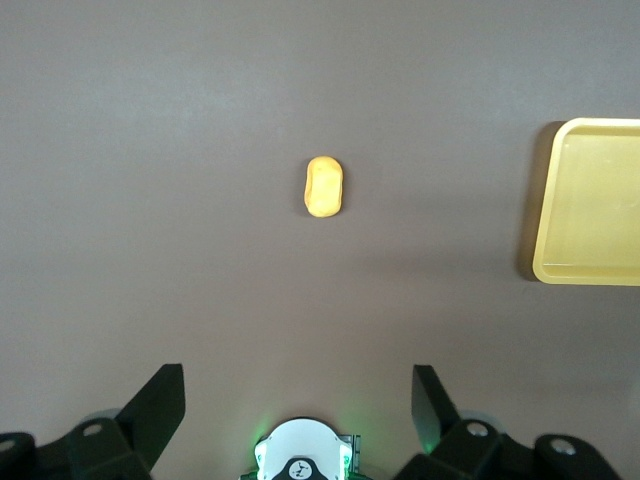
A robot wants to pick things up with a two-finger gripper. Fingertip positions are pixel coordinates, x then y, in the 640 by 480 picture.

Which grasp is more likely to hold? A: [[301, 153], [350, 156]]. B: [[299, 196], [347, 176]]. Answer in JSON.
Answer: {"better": "B", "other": "slips"}

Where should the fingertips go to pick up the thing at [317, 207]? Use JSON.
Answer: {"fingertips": [[299, 185], [347, 188]]}

